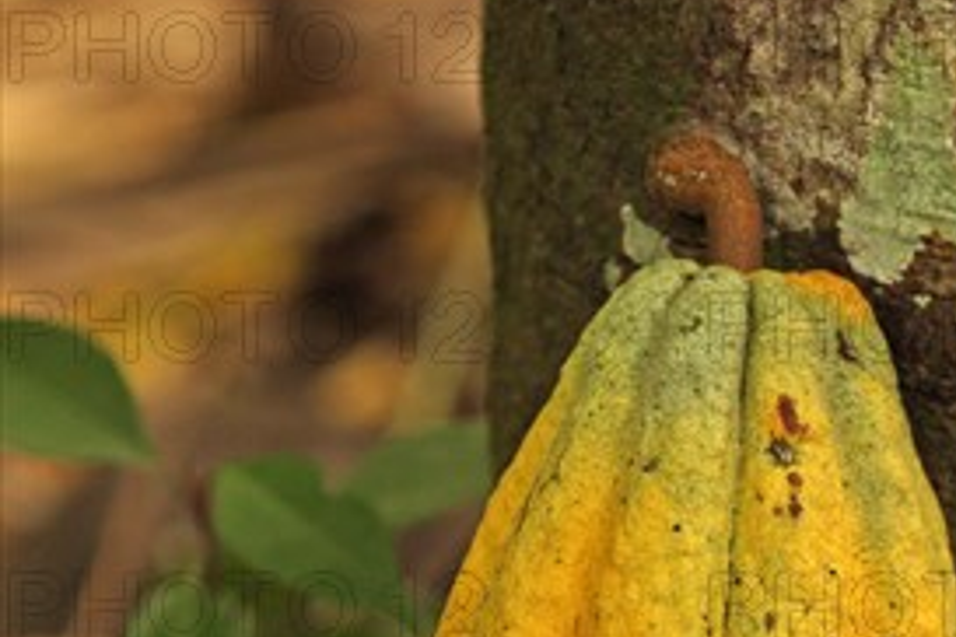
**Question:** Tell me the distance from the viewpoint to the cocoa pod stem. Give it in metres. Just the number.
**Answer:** 0.714

